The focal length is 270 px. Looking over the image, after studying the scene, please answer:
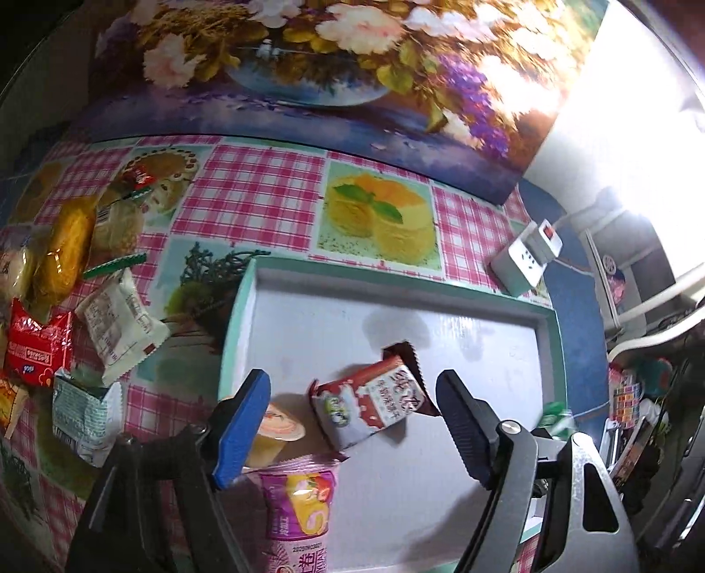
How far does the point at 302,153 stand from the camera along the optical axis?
25.8 centimetres

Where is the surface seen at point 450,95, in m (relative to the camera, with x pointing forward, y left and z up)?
(0.206, -0.104, 0.216)

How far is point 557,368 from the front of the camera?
21.6 centimetres

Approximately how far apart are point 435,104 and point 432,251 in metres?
0.161

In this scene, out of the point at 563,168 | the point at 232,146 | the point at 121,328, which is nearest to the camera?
the point at 121,328

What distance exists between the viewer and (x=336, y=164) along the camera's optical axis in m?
0.262

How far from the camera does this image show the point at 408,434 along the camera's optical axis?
180 millimetres

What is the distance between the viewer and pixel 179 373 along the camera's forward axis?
157 millimetres

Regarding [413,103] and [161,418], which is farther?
[413,103]

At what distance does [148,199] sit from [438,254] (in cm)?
29.1

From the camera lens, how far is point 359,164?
0.271 m

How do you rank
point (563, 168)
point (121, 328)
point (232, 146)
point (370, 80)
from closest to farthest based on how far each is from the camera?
1. point (121, 328)
2. point (370, 80)
3. point (232, 146)
4. point (563, 168)

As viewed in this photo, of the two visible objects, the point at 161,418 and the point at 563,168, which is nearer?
the point at 161,418

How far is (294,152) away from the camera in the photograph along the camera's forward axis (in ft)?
0.841

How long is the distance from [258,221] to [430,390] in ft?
0.648

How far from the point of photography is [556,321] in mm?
227

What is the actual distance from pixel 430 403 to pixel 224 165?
0.281 metres

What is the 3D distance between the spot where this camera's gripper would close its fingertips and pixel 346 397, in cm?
3.2

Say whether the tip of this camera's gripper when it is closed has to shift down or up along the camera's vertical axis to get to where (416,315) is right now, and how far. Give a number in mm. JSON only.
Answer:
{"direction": "up", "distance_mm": 24}

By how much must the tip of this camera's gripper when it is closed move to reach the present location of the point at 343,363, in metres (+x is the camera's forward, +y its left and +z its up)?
(0.058, 0.006, -0.008)

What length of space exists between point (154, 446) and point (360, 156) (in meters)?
0.310

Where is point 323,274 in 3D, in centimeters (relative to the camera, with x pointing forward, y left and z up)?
(18.9, 2.0, 2.0)

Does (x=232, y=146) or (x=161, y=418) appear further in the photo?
(x=232, y=146)

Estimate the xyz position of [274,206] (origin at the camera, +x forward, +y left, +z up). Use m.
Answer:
(0.223, 0.069, 0.085)

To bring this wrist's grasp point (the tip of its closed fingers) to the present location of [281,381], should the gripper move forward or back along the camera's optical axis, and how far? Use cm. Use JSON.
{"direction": "forward", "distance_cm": 4.3}

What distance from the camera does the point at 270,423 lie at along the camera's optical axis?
133 mm

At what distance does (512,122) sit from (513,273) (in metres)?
0.179
